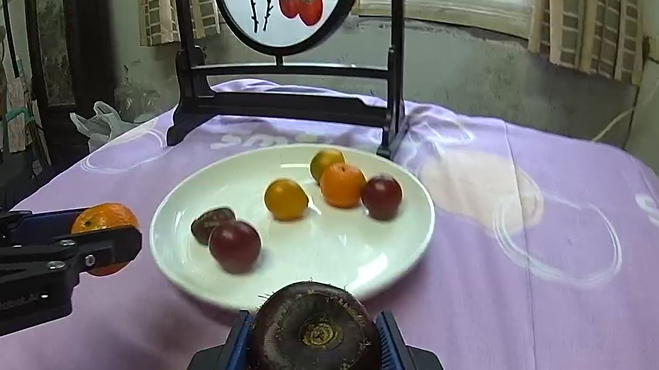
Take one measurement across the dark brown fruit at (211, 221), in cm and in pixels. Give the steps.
Real span: about 4.0 cm
Edges: (195, 237), (227, 207)
Span in pixels = sqrt((227 - 195)^2 + (237 - 207)^2) = 44 px
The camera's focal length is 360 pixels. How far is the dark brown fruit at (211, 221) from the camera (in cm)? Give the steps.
Depth = focal length * real span / span in pixels = 360 * 4.0 / 44 = 32.7 cm
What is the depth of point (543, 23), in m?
0.65
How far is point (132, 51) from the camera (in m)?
1.31
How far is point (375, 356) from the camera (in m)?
0.10
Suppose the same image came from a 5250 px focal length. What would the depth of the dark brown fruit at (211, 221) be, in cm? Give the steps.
Depth = focal length * real span / span in pixels = 5250 * 4.0 / 44 = 477.3 cm
